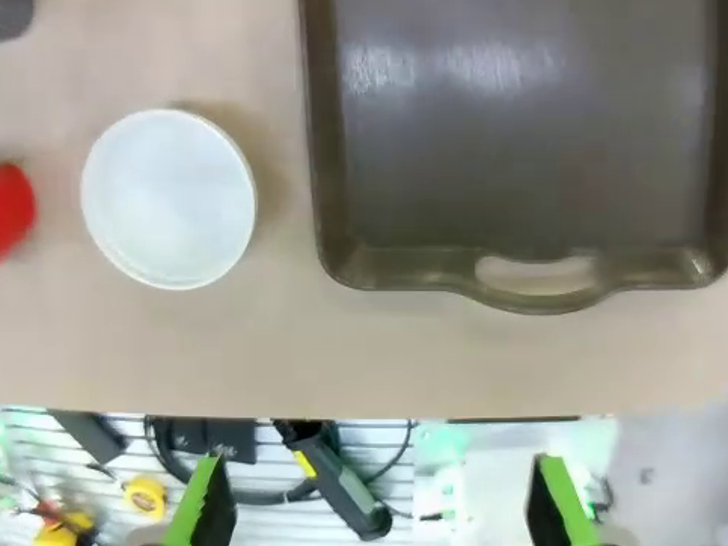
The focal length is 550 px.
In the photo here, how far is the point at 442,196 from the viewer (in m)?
0.345

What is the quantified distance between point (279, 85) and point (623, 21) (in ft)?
0.722

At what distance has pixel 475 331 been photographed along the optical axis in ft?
1.259

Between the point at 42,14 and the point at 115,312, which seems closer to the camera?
the point at 42,14

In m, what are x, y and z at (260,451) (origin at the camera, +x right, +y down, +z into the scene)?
(-0.125, 0.212, 0.619)

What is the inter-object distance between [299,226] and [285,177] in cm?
3.5

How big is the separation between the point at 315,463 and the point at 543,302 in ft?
1.148

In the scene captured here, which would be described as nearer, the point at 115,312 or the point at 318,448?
the point at 115,312

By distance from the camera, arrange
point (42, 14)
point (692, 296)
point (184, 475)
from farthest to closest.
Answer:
point (184, 475) → point (692, 296) → point (42, 14)

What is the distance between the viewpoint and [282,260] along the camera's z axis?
37.2 cm

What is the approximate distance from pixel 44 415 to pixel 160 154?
0.510m

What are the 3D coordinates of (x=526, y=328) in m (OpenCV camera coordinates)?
(0.118, 0.039, 0.381)

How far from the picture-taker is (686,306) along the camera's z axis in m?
0.365

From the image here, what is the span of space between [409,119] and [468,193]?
0.198ft

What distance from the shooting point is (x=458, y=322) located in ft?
1.252

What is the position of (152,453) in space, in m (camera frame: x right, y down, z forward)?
(-0.274, 0.228, 0.640)

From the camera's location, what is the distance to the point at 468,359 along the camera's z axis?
39.3 centimetres

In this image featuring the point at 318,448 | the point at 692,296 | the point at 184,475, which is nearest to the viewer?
the point at 692,296

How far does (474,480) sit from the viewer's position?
0.564 meters

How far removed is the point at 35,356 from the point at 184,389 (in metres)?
0.149

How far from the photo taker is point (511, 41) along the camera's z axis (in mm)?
303

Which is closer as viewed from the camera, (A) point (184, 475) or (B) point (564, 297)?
(B) point (564, 297)

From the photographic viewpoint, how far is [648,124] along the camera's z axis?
0.315 metres
